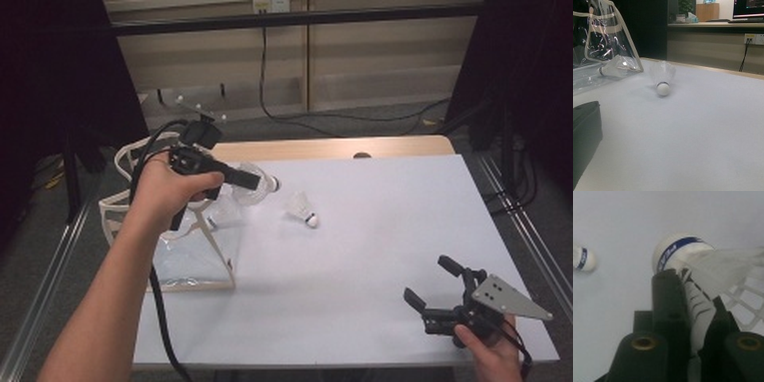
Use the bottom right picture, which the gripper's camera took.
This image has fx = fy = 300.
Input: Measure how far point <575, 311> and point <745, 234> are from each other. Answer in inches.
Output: About 12 in apart.
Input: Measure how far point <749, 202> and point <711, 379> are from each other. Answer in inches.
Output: About 19 in apart.
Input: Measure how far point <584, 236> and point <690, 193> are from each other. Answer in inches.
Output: About 8 in apart.
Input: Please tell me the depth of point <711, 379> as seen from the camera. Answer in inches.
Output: I'd estimate 3 in.
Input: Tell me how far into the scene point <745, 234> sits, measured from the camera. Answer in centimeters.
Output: That's 49 cm.
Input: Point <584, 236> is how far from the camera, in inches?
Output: I'd say 15 in.
